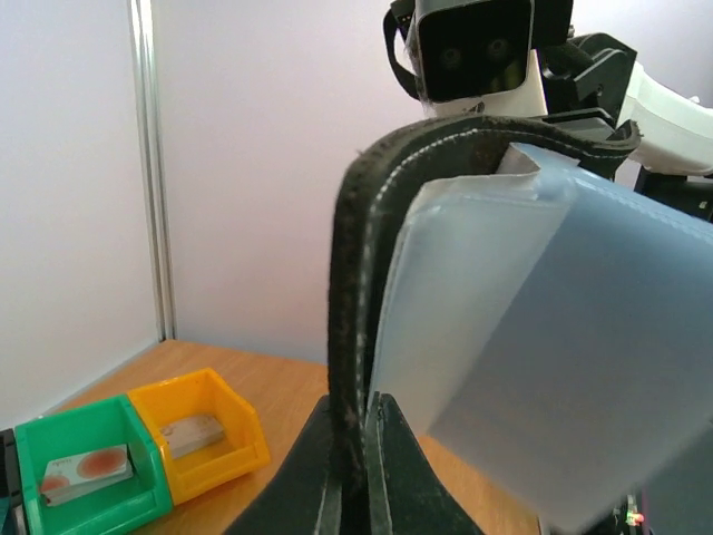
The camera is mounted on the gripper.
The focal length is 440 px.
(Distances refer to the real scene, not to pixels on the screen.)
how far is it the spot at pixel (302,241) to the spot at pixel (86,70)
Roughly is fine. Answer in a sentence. The segment joining the spot at pixel (302,241) and the spot at pixel (86,70) has a length of 18 inches.
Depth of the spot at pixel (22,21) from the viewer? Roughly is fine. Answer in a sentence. The distance between the camera and the spot at pixel (22,21) comes out to 23 inches.
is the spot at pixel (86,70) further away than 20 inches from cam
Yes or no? Yes.
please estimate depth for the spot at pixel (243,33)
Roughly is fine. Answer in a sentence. From the lens, the spot at pixel (243,33) is about 30 inches away.
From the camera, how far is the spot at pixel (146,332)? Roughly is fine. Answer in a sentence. The spot at pixel (146,332) has a depth from the camera of 36 inches.
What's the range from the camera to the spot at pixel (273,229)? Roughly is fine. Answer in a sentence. The camera sees the spot at pixel (273,229) at a depth of 33 inches.
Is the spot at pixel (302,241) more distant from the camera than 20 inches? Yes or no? Yes.
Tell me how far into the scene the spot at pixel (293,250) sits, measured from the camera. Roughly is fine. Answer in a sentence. The camera depth at the spot at pixel (293,250) is 33 inches.
